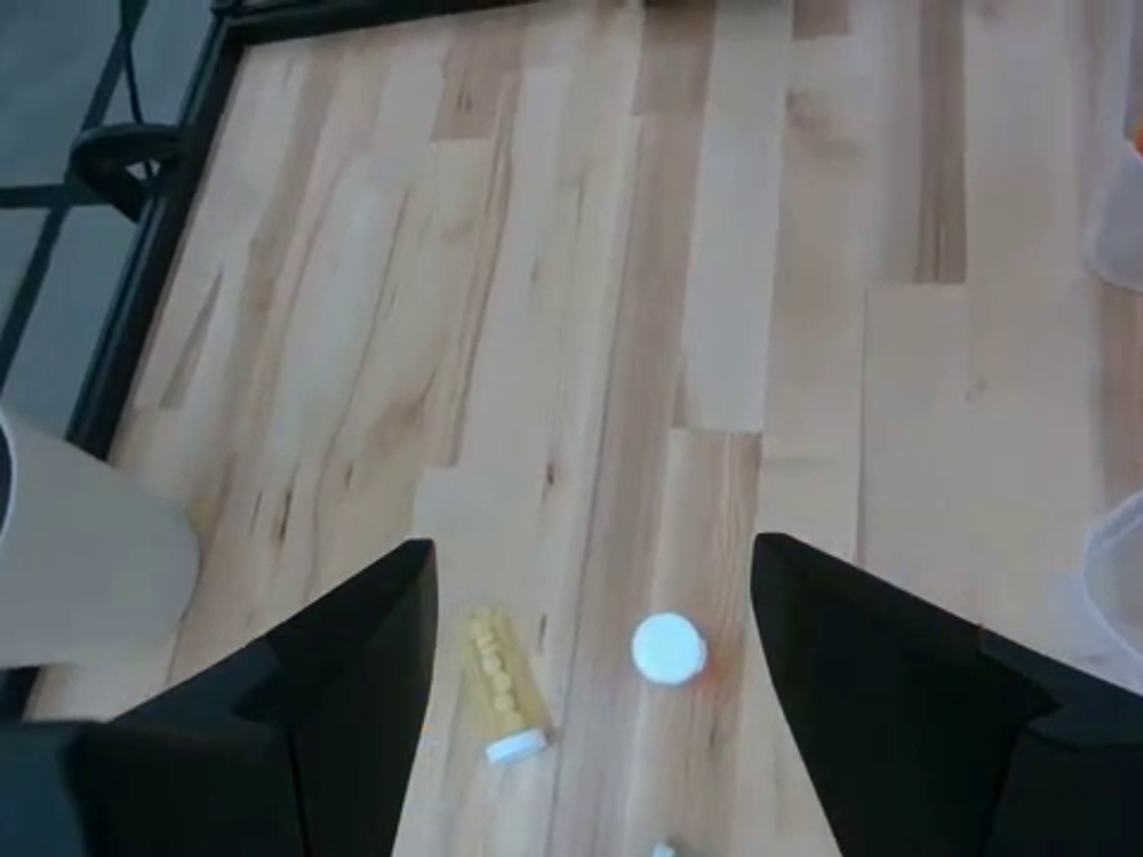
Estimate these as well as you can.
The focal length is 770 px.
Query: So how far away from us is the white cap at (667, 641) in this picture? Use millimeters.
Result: Roughly 294 mm.
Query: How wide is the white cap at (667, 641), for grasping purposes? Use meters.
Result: That'd be about 0.027 m.
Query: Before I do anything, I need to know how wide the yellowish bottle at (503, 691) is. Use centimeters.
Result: Probably around 3.1 cm.
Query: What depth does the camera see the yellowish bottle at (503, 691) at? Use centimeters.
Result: It's roughly 36.7 cm from the lens.
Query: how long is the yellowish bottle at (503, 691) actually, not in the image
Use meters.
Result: Estimated 0.074 m.
